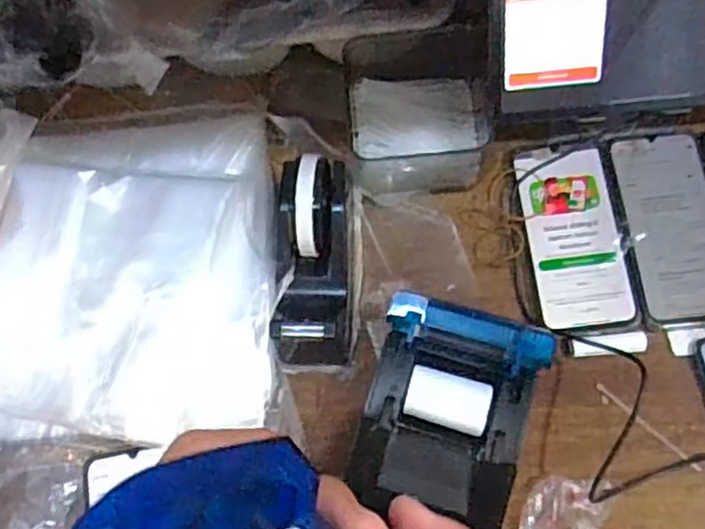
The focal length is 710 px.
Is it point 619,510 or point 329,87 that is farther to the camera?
point 329,87

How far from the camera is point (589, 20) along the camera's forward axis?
533 mm

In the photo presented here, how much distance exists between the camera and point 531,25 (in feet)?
1.76

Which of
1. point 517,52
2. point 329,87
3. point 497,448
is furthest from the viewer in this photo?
point 329,87

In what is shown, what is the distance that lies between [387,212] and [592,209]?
0.17m

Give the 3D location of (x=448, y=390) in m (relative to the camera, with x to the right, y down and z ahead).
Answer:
(0.069, 0.089, 0.502)

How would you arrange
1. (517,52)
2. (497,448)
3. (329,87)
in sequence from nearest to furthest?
(497,448)
(517,52)
(329,87)

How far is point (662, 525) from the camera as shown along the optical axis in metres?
0.52

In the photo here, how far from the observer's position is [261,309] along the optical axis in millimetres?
562

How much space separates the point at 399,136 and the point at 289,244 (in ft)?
0.50

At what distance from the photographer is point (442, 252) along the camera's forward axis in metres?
0.60

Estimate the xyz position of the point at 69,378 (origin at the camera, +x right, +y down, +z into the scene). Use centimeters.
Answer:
(-21.7, 8.7, 54.1)

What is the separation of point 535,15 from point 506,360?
0.864 ft

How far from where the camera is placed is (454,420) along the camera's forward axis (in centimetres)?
48.9

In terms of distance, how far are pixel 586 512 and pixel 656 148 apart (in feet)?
1.01

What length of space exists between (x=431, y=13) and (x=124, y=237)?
1.029ft

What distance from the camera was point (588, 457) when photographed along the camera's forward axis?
53.9 centimetres

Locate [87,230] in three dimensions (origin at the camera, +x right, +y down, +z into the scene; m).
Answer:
(-0.220, -0.028, 0.586)

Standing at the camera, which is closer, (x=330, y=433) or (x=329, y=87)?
(x=330, y=433)

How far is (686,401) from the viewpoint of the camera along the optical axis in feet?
1.79

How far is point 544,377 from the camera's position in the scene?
0.56 metres

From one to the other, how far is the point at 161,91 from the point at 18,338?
10.35 inches
